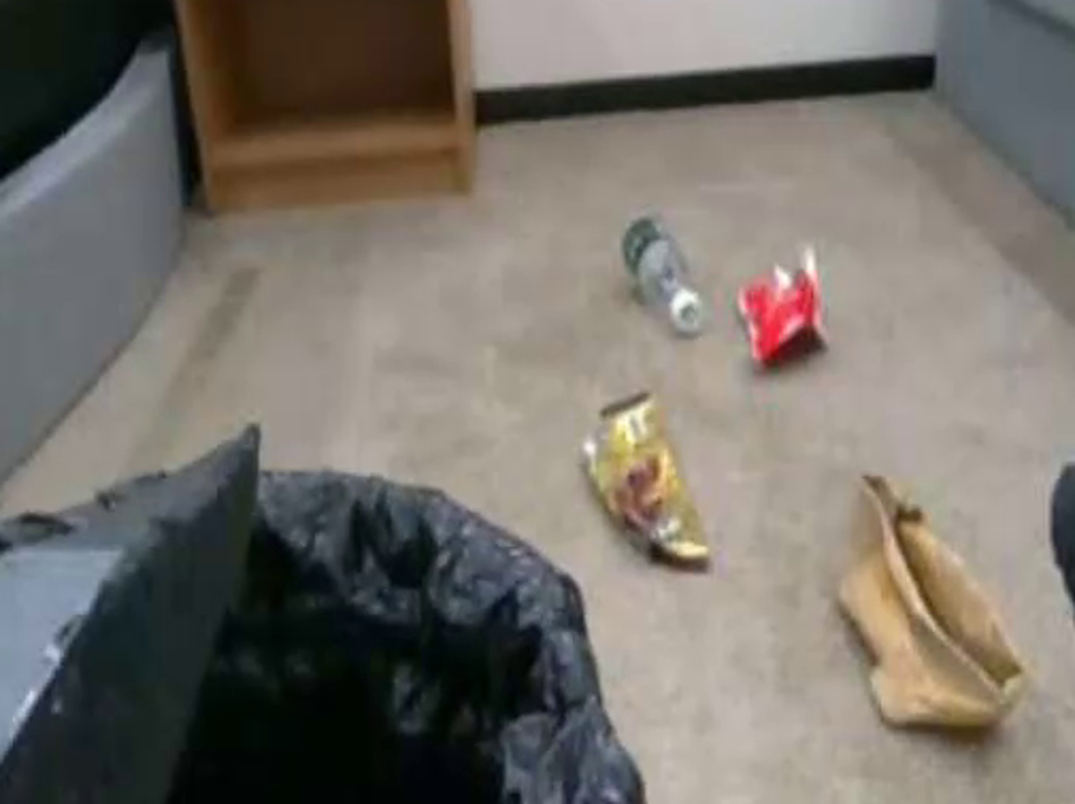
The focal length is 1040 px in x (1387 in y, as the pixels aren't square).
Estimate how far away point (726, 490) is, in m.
0.932
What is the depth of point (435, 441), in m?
1.026
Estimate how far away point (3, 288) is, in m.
0.999
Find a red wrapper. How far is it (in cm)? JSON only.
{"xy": [784, 300], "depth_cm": 110.2}
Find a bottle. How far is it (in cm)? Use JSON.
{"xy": [656, 264], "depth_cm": 121.5}
